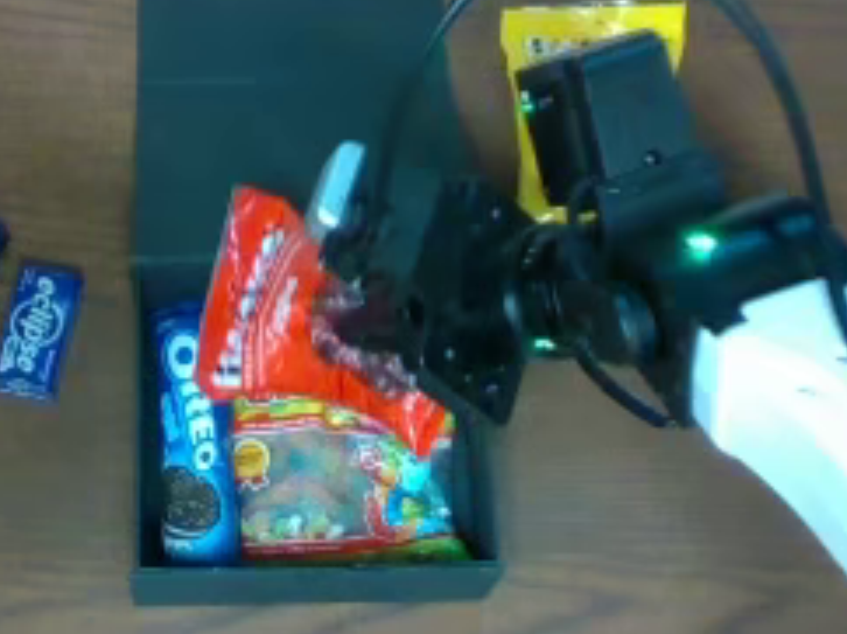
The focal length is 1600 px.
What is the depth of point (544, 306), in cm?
67.9
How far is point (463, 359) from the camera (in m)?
0.72
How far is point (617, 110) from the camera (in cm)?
61.9
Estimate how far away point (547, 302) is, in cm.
67.7
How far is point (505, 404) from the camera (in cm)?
73.6
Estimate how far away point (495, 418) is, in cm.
73.0
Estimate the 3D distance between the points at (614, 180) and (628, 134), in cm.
1.8
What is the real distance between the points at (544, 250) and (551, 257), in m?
0.005
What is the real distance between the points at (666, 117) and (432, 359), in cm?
14.8
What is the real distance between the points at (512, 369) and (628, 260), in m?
0.16
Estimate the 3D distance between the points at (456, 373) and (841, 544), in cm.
22.5
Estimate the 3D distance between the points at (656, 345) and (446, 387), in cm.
14.1
